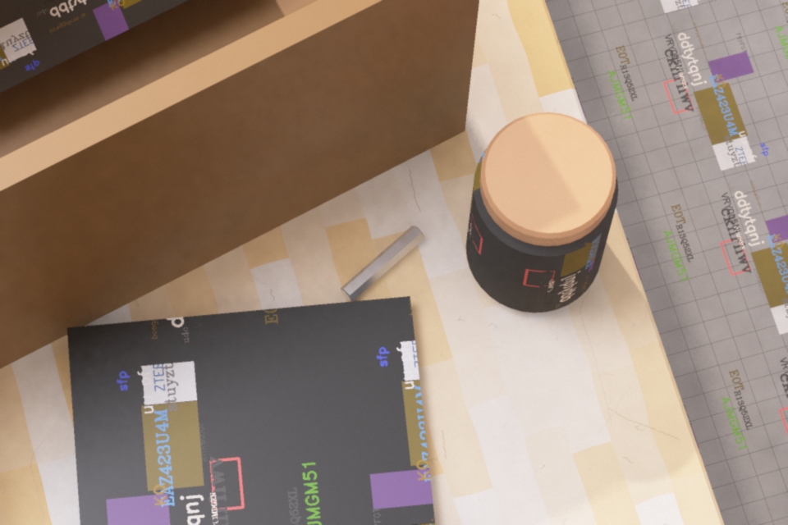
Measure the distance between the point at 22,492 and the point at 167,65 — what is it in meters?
0.24

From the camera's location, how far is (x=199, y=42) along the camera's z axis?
1448mm

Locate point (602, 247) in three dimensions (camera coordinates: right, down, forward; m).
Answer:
(0.104, -0.008, 1.357)

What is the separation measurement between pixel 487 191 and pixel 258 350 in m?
0.16

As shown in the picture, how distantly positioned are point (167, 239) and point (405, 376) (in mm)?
140

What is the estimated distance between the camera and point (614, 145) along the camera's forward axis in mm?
2322

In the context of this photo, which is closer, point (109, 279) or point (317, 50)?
point (317, 50)

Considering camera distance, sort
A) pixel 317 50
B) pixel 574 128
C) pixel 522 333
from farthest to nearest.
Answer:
pixel 522 333 → pixel 574 128 → pixel 317 50

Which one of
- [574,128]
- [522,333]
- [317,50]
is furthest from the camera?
[522,333]

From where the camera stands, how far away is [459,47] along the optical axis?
1324 mm

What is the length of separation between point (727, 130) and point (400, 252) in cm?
96.9

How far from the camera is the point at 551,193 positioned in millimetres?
1306

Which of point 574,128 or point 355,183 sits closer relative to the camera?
point 574,128

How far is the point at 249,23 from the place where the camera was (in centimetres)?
145.3

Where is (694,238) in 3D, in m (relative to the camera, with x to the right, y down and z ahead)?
(0.252, -0.020, 2.295)

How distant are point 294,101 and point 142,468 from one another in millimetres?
214

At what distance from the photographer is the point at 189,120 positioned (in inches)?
48.34

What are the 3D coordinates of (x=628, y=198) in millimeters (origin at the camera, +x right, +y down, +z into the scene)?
(198, -54, 2306)

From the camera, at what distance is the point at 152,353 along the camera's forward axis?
1.38 m

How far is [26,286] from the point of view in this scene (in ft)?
4.29

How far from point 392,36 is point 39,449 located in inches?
11.37

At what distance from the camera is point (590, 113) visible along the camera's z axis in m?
2.33
